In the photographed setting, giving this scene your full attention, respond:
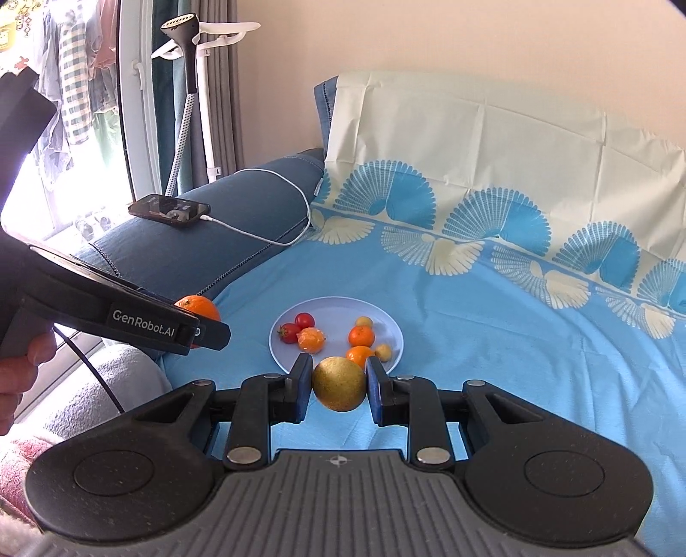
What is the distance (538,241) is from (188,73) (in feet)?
3.384

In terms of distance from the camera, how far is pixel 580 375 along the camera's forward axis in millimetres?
403

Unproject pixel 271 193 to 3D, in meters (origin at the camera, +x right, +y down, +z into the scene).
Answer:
(-0.152, -0.208, 0.675)

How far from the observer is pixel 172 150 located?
0.937m

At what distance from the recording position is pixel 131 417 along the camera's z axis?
6.4cm

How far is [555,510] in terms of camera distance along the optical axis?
0.035 metres

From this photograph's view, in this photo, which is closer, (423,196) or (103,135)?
(423,196)

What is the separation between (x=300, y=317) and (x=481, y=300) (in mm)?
342

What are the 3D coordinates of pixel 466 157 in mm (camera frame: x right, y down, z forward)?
(298, -308, 676)

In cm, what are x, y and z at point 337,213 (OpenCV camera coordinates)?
(-0.9, -19.3, 81.8)

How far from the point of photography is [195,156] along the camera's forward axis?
94.8cm

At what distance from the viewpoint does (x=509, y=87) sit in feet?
1.886

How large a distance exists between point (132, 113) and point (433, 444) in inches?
52.04

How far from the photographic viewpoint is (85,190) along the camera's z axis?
161.8cm

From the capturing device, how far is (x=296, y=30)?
81.3cm

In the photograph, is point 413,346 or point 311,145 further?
point 311,145

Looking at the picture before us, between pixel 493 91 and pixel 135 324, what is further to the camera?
pixel 493 91

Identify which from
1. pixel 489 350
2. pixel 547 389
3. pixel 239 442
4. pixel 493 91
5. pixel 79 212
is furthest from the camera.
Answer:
pixel 79 212

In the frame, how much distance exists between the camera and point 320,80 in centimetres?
88.6

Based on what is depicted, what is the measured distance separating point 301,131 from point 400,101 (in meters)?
0.444

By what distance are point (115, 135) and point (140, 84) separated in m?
1.090

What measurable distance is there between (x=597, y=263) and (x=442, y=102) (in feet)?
1.760

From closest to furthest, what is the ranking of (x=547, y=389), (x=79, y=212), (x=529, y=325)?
1. (x=547, y=389)
2. (x=529, y=325)
3. (x=79, y=212)
